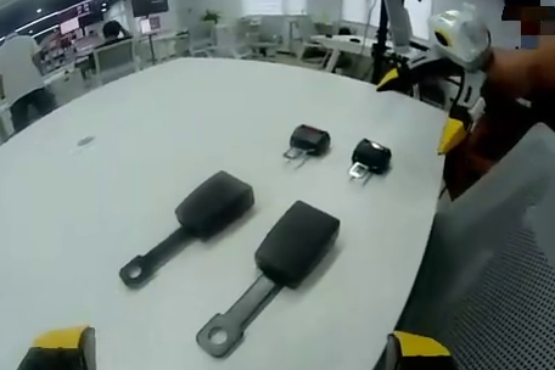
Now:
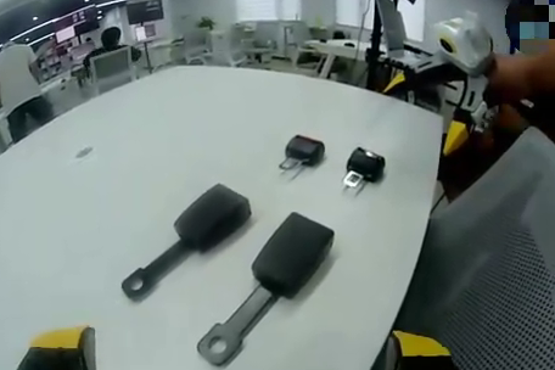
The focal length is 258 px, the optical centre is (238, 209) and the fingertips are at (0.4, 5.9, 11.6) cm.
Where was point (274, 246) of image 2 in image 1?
[278, 235]
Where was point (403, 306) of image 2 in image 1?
[409, 299]
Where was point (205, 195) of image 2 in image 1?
[207, 182]
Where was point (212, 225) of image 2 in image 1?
[214, 213]
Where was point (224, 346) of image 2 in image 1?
[225, 337]
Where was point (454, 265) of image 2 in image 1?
[458, 262]
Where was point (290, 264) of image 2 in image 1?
[294, 253]
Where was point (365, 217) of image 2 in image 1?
[371, 208]
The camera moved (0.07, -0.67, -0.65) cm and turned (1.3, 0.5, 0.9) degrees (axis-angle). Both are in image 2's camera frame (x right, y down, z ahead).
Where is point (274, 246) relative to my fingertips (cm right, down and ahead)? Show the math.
Same point in image 1: (278, 235)
Lens distortion: small
Corrected for the turn = (278, 235) rotated by (-1.3, -0.5, -0.9) degrees = (276, 240)
Shift in y = 240 − 246 = -6 px, too small to triangulate
Depth by eye ≈ 22.6 cm
Right of the camera = (x − centre x) × depth / focal length = (274 − 238) × 22.6 / 258 = 3.2 cm
Down from the camera = (y − centre y) × depth / focal length = (246 − 209) × 22.6 / 258 = 3.2 cm
Offset = (right, down, depth) − fingertips = (3.2, 3.2, 22.6) − (0.4, 5.9, 11.6) = (2.8, -2.7, 11.0) cm
Between the fingers? no
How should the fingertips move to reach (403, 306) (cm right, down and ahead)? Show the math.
Same point in image 1: (409, 299)
Lens distortion: too large to triangulate
Depth by eye ≈ 21.2 cm
Right of the camera ≈ 16.9 cm
Down from the camera ≈ 9.9 cm
Offset = (right, down, depth) − fingertips = (16.9, 9.9, 21.2) − (0.4, 5.9, 11.6) = (16.5, 4.0, 9.6) cm
Between the fingers? no
